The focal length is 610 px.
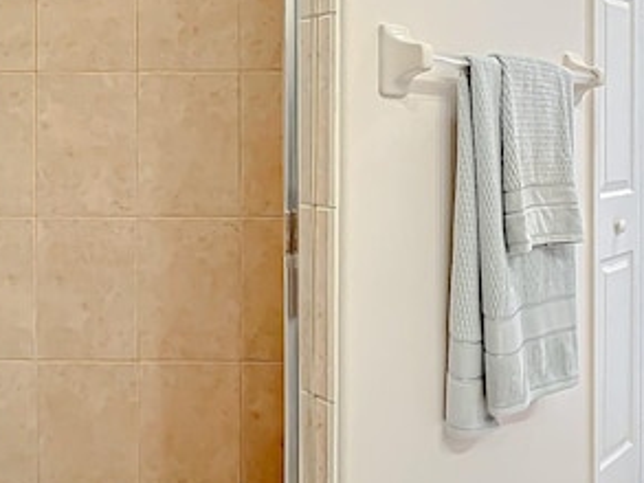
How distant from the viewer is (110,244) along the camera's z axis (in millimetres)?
1918

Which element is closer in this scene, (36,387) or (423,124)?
(423,124)

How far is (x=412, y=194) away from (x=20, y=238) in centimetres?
135

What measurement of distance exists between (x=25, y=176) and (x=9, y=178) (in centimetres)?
4

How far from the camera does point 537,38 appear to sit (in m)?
1.26

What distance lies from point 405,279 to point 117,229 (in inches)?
43.8

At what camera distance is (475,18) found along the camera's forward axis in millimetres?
1109

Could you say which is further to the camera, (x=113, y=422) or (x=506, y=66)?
(x=113, y=422)

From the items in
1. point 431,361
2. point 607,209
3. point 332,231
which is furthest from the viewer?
point 607,209

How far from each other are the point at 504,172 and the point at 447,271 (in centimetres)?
22

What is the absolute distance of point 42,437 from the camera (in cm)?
204

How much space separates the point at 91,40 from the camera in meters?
1.80

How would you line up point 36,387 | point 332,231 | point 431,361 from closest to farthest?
point 332,231, point 431,361, point 36,387

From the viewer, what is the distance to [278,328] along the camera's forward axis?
1.91 m

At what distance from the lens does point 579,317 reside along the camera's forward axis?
4.88ft

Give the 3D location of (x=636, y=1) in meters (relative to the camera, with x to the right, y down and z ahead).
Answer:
(0.96, -0.73, 1.65)

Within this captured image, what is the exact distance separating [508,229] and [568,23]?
1.95ft

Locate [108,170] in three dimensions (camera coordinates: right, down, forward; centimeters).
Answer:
(-62, -23, 187)

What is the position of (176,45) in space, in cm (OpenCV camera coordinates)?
(-42, -59, 178)

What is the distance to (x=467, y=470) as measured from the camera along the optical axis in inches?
49.8

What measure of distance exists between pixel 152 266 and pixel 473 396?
1111 mm

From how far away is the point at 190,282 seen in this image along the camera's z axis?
75.5 inches

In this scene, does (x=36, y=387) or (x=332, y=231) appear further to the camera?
(x=36, y=387)
